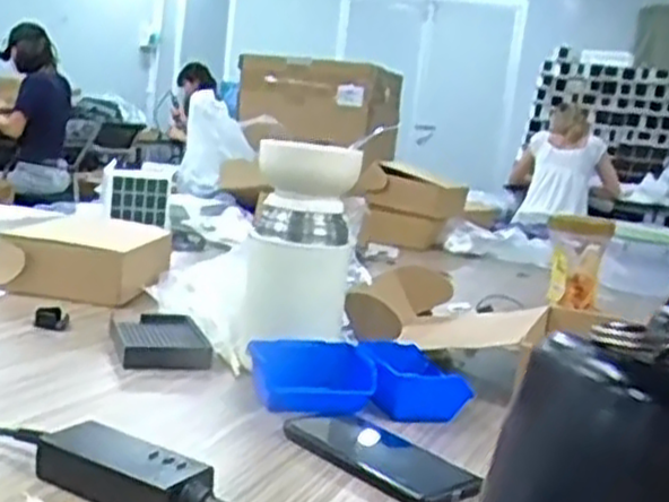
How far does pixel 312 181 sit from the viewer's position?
900 millimetres

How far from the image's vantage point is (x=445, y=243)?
7.664ft

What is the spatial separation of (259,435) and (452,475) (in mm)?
171

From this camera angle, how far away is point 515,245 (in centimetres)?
224.6

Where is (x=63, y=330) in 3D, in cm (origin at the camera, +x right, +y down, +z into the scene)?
(-31.6, 9.3, 99.8)

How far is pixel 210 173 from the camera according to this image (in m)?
2.321

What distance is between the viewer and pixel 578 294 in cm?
138.1

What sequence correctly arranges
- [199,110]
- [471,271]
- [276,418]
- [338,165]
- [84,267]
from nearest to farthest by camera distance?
[276,418] → [338,165] → [84,267] → [471,271] → [199,110]

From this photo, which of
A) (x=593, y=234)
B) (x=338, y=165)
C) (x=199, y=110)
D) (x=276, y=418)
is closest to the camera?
(x=276, y=418)

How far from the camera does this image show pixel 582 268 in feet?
4.763

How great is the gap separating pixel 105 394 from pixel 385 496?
11.98 inches

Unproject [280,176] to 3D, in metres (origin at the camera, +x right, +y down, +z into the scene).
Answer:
(-0.056, -0.078, 0.905)

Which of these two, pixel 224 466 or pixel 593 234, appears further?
pixel 593 234

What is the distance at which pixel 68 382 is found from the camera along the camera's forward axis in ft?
2.684

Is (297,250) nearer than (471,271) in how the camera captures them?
Yes

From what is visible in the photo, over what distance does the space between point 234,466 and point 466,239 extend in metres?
1.665

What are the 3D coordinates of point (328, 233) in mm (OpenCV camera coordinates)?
(-7, -18, 909)

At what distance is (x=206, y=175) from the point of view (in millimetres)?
2324

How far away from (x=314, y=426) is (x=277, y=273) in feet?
0.562

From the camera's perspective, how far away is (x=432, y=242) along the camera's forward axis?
2346 millimetres

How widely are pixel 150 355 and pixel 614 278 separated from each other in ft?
4.836

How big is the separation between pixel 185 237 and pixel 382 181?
0.651 m
